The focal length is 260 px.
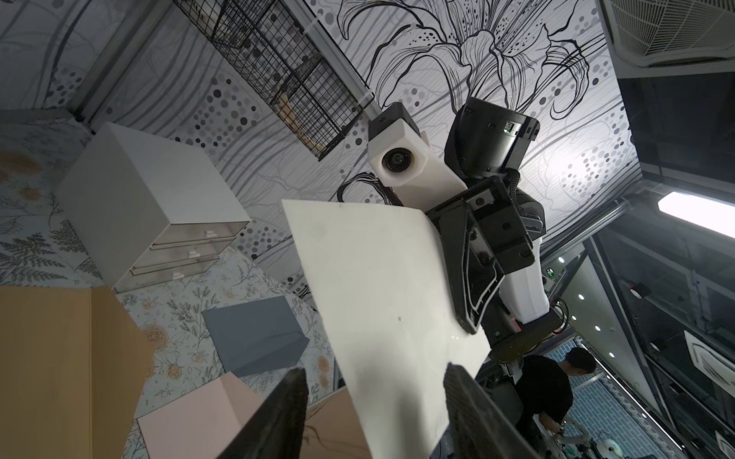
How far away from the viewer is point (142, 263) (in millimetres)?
361

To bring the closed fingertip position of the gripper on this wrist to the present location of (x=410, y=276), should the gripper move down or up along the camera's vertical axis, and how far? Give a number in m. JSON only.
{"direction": "up", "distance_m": 0.028}

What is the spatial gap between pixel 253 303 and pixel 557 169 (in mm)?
827

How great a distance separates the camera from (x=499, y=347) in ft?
1.419

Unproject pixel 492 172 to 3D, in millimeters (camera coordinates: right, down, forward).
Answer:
(118, -54, 254)

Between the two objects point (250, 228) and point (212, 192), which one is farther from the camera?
point (250, 228)

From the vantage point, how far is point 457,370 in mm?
84

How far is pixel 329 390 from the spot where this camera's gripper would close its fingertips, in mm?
576

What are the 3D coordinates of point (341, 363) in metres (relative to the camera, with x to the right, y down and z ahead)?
(-0.011, 0.043, 0.090)

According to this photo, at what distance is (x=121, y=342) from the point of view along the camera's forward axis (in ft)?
1.064

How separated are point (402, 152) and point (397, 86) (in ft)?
1.561

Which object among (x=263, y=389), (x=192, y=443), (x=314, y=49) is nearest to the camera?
(x=192, y=443)

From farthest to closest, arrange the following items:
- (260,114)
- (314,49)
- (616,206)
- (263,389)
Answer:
(616,206) > (260,114) > (314,49) > (263,389)

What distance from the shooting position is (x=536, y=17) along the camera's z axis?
1.797 feet

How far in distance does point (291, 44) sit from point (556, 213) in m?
0.796

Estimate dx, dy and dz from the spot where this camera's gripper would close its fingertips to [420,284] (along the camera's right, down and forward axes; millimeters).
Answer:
(25, -24, 42)

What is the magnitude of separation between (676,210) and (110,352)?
1.102 metres

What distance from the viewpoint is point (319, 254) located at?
0.329 feet

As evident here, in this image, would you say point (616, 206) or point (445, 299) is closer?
point (445, 299)

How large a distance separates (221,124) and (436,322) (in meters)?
0.637

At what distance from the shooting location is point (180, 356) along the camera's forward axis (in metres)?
0.387

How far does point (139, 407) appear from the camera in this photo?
318 millimetres

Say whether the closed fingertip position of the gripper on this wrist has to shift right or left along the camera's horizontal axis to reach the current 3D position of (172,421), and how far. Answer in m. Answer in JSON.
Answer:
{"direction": "left", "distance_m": 0.259}

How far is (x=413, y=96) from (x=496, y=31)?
207mm

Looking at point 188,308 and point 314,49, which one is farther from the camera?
point 314,49

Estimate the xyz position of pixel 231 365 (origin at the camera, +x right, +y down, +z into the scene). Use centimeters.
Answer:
(-24.0, 21.5, 43.9)

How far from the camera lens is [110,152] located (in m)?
0.350
